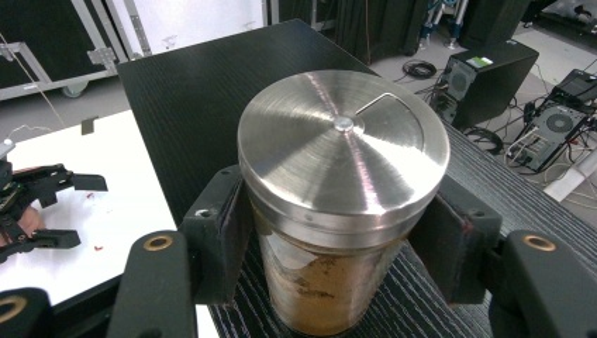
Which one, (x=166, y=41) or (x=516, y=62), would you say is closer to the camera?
(x=516, y=62)

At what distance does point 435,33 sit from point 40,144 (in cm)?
254.0

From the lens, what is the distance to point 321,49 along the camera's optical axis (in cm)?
30.3

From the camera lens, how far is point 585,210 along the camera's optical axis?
1.262 m

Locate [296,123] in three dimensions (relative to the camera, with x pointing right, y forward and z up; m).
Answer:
(0.000, 0.063, 0.009)

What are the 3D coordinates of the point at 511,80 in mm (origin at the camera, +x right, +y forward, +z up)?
(1027, 1451, 424)

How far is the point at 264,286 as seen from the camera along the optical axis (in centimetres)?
14.6

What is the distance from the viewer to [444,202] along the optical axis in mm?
76

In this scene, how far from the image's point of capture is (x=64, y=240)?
332 millimetres

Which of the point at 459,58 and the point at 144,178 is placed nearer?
the point at 144,178

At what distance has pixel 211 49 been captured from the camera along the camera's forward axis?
0.992ft

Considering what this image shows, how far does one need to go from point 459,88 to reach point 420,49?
883 millimetres

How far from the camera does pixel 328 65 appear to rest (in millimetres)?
283

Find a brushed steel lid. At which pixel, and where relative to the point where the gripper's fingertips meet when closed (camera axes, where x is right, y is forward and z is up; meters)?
(342, 144), offset (0.000, -0.053, 0.013)

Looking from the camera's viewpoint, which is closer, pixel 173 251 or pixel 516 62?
pixel 173 251

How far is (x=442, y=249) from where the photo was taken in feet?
0.246

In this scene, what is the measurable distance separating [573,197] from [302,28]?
5.111 feet

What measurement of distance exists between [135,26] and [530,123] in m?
1.959
